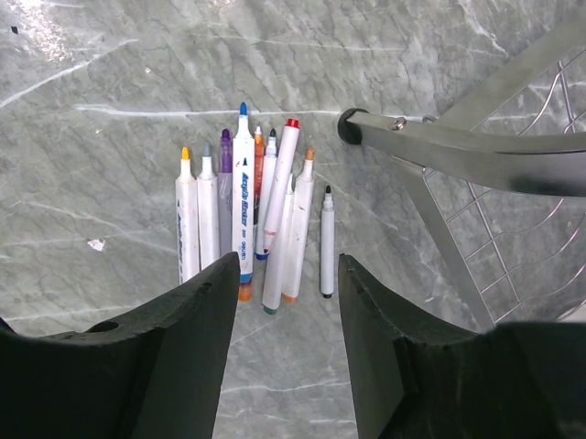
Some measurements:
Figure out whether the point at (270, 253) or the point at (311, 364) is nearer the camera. point at (270, 253)
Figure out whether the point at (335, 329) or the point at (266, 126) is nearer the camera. point at (266, 126)
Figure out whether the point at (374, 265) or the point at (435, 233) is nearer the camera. point at (435, 233)
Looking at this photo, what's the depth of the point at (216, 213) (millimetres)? 228
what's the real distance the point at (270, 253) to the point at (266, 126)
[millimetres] 85
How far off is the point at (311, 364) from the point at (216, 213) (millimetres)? 161
